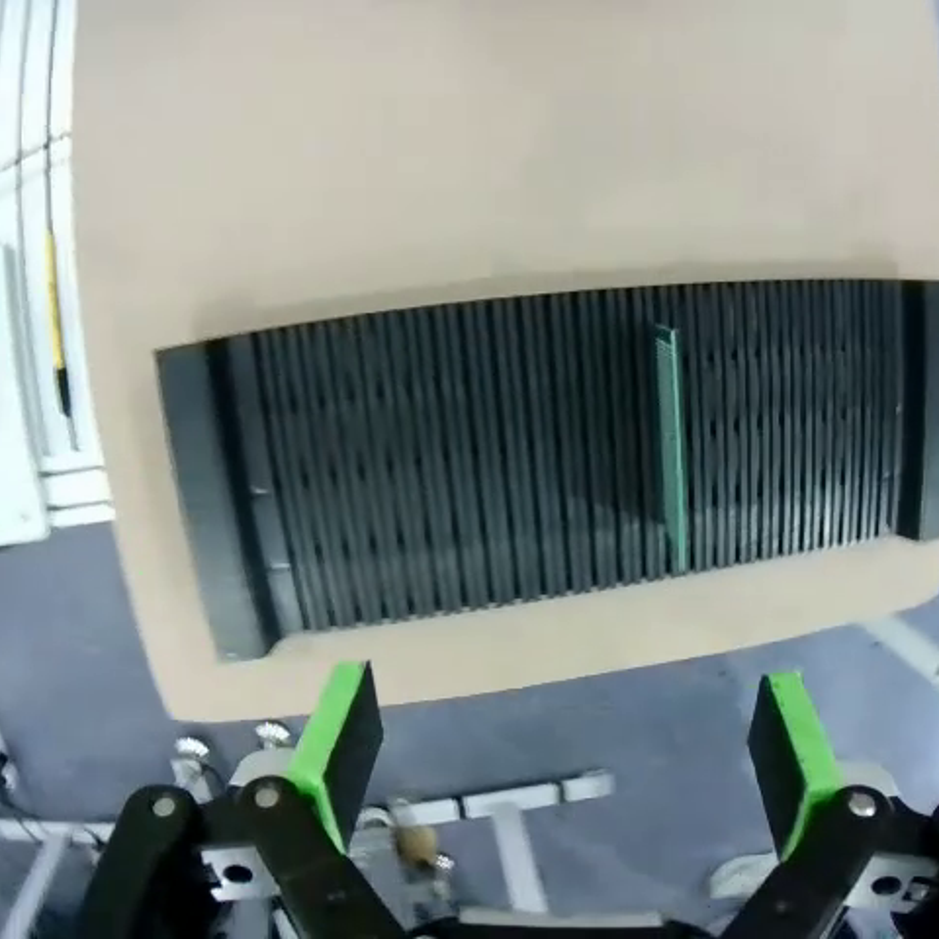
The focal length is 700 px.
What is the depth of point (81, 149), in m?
0.312
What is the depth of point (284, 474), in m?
0.366
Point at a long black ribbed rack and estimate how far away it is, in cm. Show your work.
Location: (517, 472)
Opposite edges: (548, 294), (599, 587)
Size in pixels = sqrt((599 - 548)^2 + (587 - 294)^2) = 297 px
True size: about 17.5 cm
Depth = focal length * true size / size in pixels = 700 * 17.5 / 297 = 41.2 cm
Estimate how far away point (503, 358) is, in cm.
37.5
